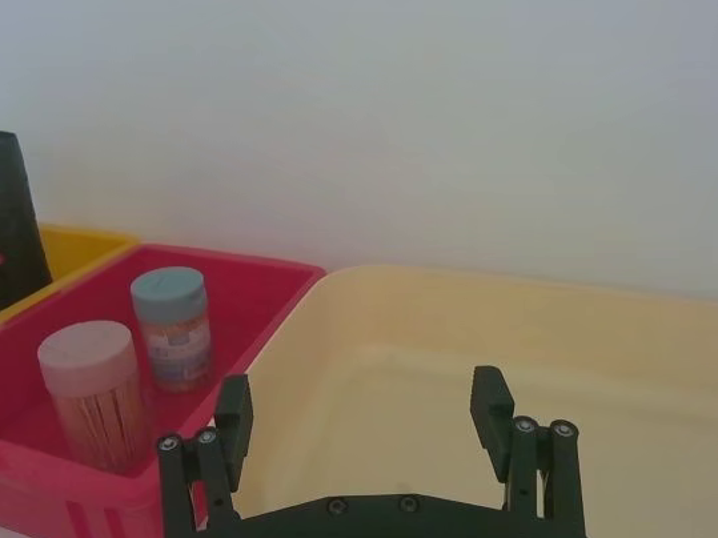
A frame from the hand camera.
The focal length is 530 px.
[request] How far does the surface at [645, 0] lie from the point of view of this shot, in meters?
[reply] Looks like 0.319 meters.
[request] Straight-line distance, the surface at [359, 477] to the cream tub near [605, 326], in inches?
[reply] Looks like 8.1 inches.
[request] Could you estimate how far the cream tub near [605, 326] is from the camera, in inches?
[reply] 14.8 inches.
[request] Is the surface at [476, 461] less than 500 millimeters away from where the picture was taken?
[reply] yes
